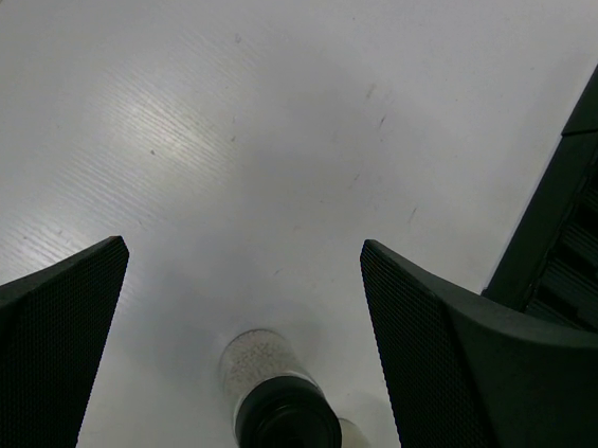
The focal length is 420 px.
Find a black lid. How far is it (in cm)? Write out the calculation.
Location: (286, 413)
Endpoints: (238, 411), (332, 411)
Apparent size = 332 − 238 = 94 px
Physical size ≈ 5.7 cm
Distance from the camera = focal length × physical size ÷ apparent size = 420 × 5.7 ÷ 94 = 25.5 cm
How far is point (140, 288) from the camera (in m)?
0.33
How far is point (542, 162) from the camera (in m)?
0.39
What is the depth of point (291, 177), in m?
0.35
